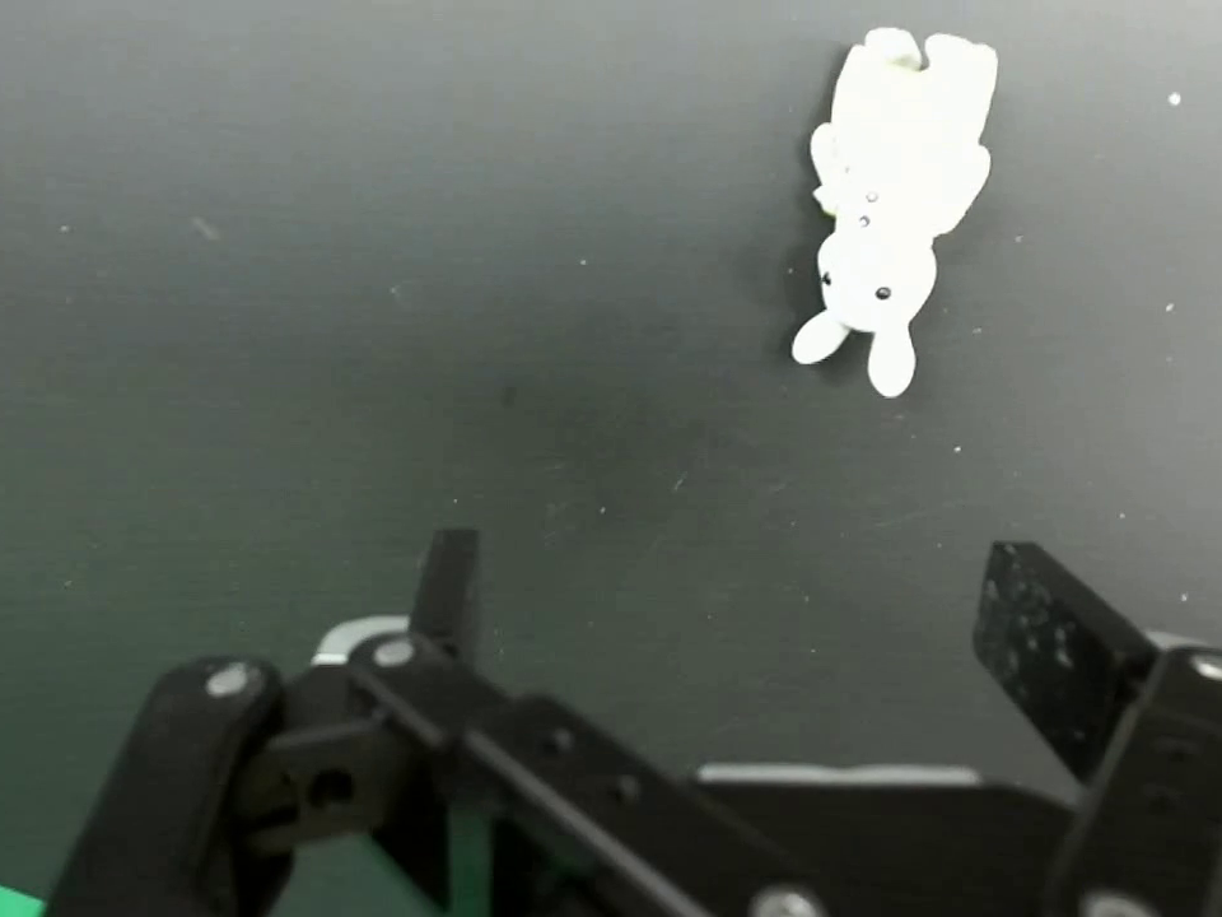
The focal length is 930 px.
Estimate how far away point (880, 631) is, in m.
0.34
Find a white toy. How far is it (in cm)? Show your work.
Location: (903, 161)
Opposite edges: (820, 177), (953, 227)
Span in the image = √((953 - 820)² + (227 - 177)²) = 142 px
Actual span ≈ 4.0 cm
Distance = focal length · actual span / span in the image = 930 · 4.0 / 142 = 26.2 cm
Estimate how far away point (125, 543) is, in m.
0.37
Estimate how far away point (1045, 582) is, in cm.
14.1
